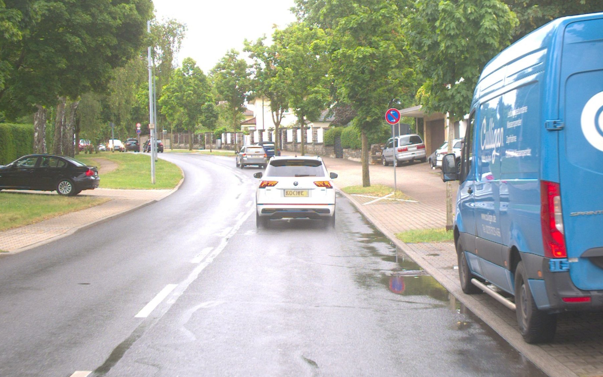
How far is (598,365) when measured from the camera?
8498mm

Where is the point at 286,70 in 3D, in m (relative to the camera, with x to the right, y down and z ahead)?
(-1.01, -8.14, 78.42)

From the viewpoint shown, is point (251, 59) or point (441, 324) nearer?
point (441, 324)

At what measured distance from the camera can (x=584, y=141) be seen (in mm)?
8270

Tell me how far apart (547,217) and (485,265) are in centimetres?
346

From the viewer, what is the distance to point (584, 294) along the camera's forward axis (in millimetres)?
8208

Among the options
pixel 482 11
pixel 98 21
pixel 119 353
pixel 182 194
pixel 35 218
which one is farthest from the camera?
pixel 182 194

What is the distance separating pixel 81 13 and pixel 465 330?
23603mm

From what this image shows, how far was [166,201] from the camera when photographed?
37832 mm

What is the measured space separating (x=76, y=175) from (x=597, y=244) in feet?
106

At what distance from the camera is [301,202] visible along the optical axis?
24746 mm

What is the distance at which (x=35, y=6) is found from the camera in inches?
1054

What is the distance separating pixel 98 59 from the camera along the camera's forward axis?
111 ft

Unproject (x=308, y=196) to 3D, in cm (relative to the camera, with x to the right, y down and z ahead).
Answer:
(16, 18, 2474)

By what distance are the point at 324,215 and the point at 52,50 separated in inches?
444

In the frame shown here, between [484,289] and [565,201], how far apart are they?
391 centimetres

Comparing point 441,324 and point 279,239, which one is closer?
point 441,324

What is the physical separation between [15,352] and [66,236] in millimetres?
13872

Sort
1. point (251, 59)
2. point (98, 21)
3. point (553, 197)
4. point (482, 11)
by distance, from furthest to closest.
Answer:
point (251, 59) > point (98, 21) > point (482, 11) > point (553, 197)

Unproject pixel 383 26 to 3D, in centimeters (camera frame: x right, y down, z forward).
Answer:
(317, -622, 4379)

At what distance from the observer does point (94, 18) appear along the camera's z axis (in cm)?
3227

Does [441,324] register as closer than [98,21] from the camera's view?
Yes

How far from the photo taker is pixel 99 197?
37208 mm
